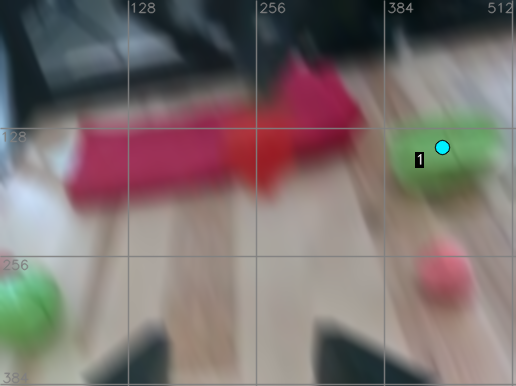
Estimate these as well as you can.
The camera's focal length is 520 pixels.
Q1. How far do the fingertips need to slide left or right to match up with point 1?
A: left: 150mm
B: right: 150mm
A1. B: right: 150mm

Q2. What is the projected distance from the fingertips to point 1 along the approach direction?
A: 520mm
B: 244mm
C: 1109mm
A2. B: 244mm

